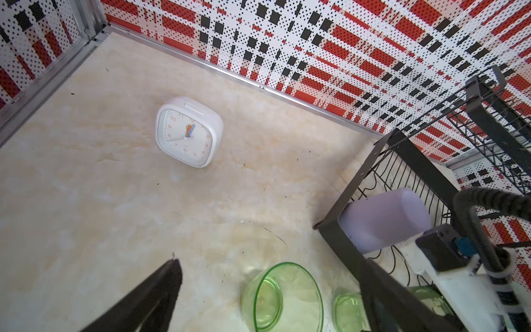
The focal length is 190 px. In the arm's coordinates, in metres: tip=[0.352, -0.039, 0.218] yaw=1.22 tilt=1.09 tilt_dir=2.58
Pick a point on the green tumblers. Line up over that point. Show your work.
Green tumblers: at (282, 299)
Spot straight below the gripper: (209, 288)
Error right in the image ≈ 0.106 m
Error up in the image ≈ -0.013 m
Image right, in the arm's axes = (cos(yaw), sin(yaw)) = (cos(1.22), sin(1.22)) = (0.344, 0.939)
Image up, in the arm's axes = (-sin(yaw), cos(yaw)) = (-0.939, 0.344)
Move = error right × image right + error up × image up = 0.106 × (0.344, 0.939) + (-0.013) × (-0.939, 0.344) = (0.049, 0.095) m
New position = tip + move = (0.352, -0.039) + (0.049, 0.095) = (0.401, 0.056) m
Length of the move = √(0.049² + 0.095²) = 0.107 m
Lined up to begin with (within 0.02 m)? 0.107 ≥ 0.02, so no
